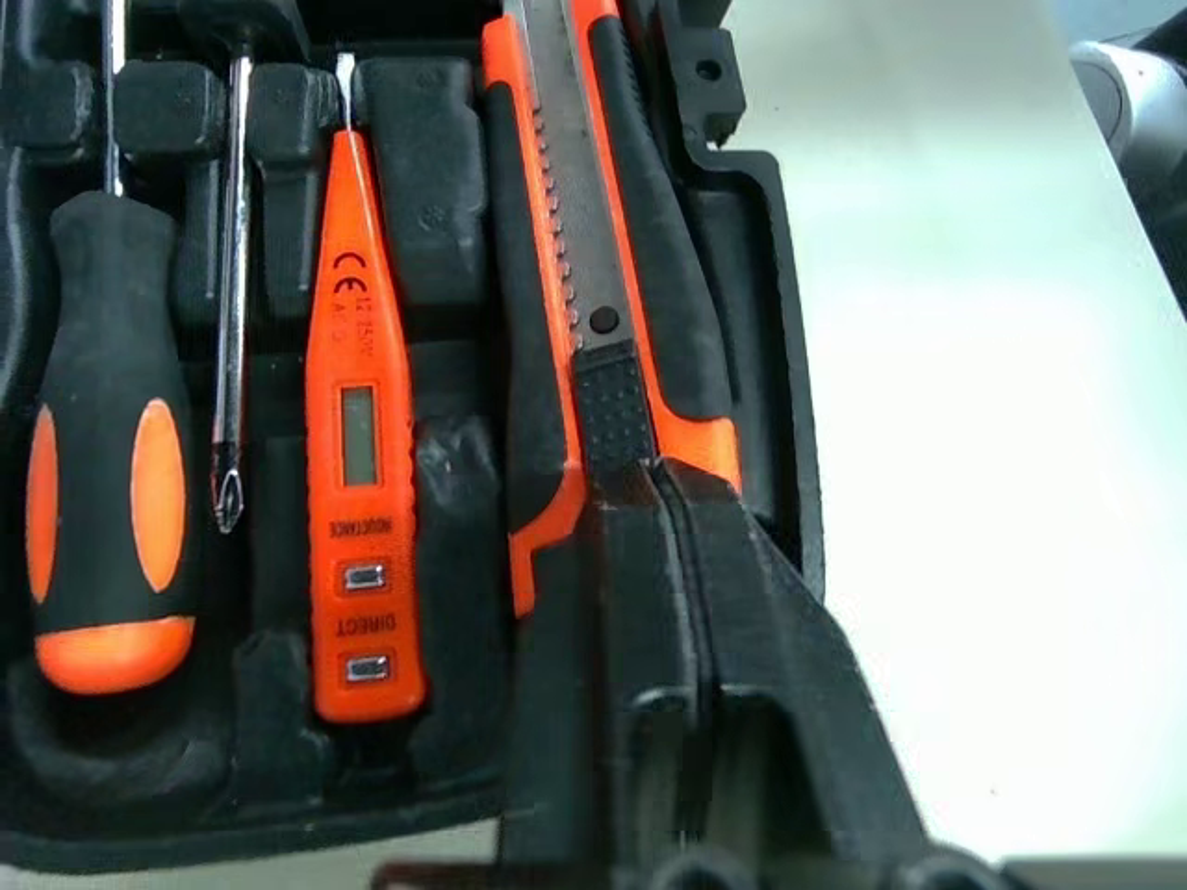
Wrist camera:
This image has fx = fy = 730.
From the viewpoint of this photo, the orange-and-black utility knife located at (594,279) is 12.0 cm away.
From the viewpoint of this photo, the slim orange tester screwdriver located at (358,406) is 11.7 cm away.
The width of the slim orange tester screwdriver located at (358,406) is 1.6 cm.
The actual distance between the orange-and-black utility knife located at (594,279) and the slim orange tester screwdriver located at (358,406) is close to 4.3 cm.
